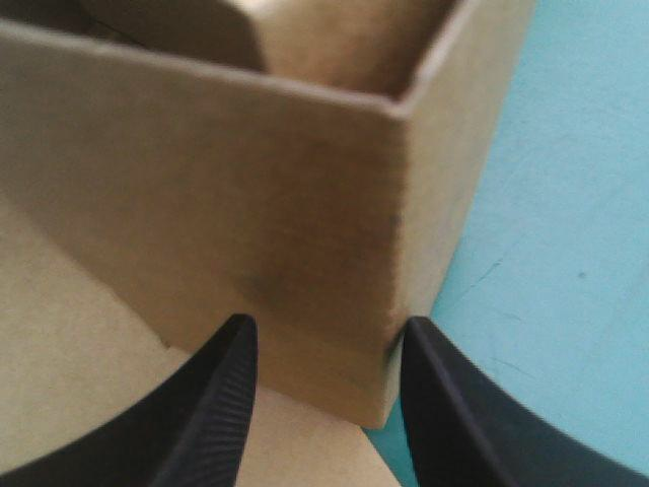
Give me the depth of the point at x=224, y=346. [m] about 0.099 m
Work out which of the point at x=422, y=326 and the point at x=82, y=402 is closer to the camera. the point at x=422, y=326
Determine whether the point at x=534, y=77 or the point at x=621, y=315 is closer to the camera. the point at x=621, y=315
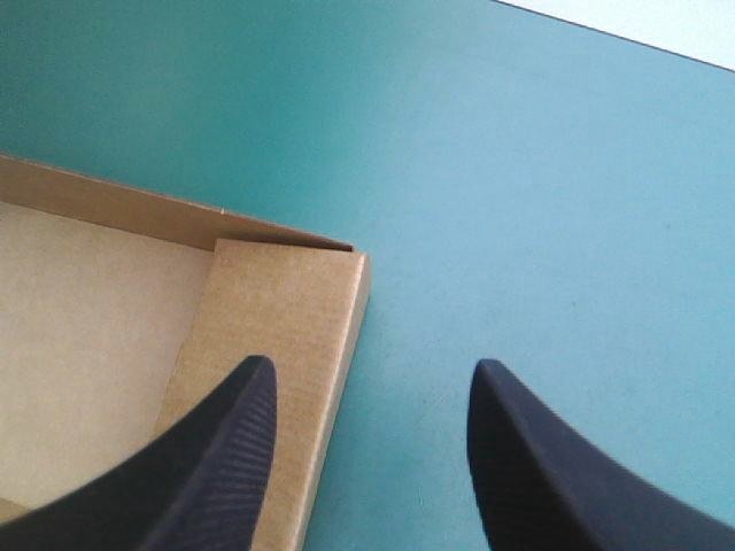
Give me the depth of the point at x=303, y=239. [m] about 0.301 m
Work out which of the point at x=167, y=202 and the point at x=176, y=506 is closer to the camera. the point at x=176, y=506
